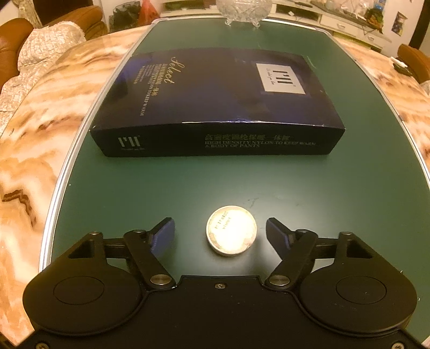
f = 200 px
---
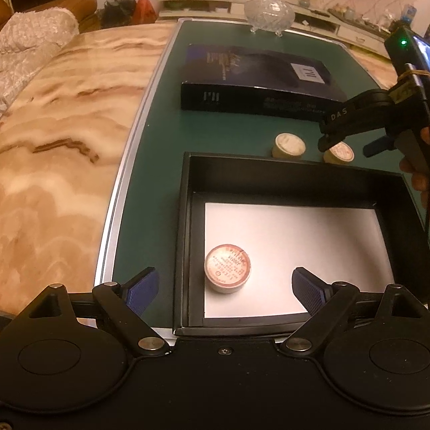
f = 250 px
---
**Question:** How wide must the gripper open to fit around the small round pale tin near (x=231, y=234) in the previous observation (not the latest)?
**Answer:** 0.041 metres

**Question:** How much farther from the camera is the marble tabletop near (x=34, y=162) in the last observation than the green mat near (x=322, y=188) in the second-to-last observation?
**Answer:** 0.093 metres

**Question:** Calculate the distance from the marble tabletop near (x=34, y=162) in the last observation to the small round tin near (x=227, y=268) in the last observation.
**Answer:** 0.325 metres

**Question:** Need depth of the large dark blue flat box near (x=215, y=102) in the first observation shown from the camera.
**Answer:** 0.191 metres

